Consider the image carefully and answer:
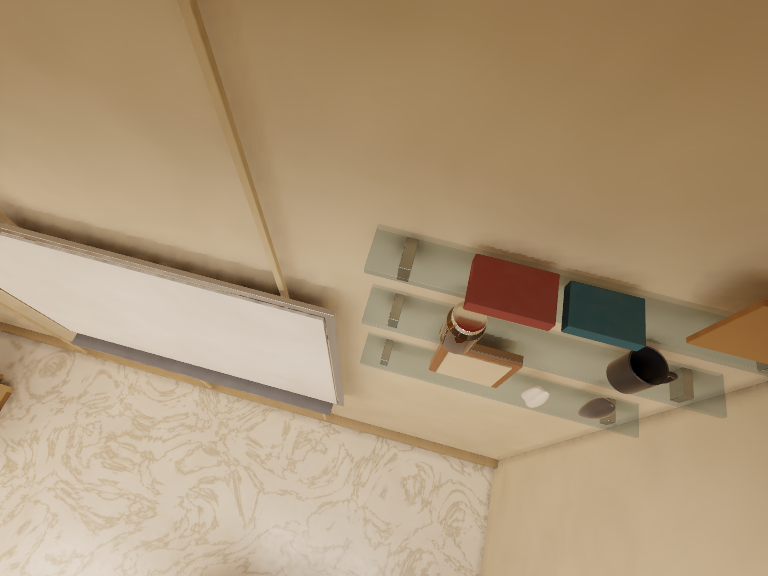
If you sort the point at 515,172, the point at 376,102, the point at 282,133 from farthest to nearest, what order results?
1. the point at 282,133
2. the point at 515,172
3. the point at 376,102

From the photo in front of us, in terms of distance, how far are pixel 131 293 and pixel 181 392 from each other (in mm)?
1857

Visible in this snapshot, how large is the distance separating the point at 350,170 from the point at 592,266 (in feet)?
1.485

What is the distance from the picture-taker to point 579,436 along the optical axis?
1.784 meters

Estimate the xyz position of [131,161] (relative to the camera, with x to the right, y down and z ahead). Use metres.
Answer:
(-0.489, -0.245, 0.847)

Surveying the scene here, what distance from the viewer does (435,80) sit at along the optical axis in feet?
1.729

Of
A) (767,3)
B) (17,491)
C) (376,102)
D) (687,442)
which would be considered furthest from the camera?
(17,491)

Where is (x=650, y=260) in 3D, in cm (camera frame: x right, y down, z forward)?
(43.7, -4.5, 71.7)

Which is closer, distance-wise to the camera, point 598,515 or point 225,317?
point 225,317

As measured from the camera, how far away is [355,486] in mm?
2729

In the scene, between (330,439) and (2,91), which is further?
(330,439)

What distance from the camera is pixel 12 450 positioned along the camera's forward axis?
106.19 inches

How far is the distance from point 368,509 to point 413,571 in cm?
41.9

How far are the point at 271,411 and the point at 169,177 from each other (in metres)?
2.304

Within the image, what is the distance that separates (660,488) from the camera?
122.8 centimetres

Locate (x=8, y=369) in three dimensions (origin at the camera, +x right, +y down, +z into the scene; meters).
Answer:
(-2.499, 0.542, 2.909)

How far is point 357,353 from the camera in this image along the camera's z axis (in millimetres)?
1563

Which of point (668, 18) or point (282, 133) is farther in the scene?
point (282, 133)

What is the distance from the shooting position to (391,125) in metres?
0.605

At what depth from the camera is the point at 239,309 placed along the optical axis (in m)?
1.171

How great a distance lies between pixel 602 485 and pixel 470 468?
139.3cm

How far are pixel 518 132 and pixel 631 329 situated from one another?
1.293 ft

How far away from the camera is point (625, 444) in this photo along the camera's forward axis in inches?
57.08
